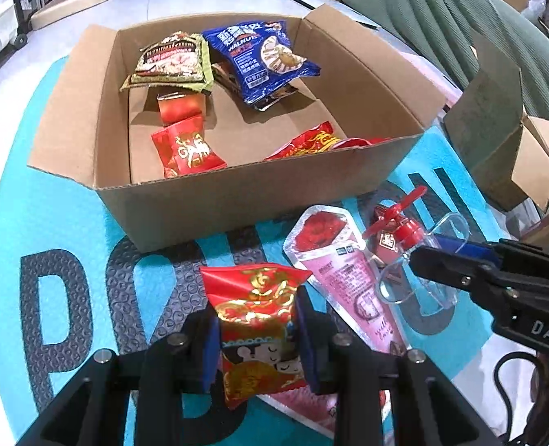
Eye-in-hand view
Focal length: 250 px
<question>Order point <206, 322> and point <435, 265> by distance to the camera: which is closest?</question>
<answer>point <206, 322></answer>
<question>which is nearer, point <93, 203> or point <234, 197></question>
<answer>point <234, 197></answer>
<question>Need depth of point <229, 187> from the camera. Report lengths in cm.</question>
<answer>12.9</answer>
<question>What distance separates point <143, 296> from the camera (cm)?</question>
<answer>15.5</answer>
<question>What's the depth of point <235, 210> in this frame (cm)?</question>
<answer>15.9</answer>
